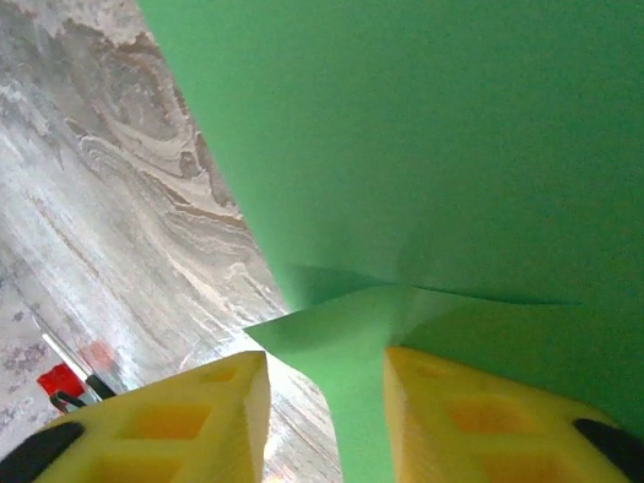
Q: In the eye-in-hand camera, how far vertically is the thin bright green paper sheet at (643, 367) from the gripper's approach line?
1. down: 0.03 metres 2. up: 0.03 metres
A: 2
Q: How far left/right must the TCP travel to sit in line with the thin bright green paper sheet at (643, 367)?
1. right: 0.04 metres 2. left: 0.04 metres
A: 1
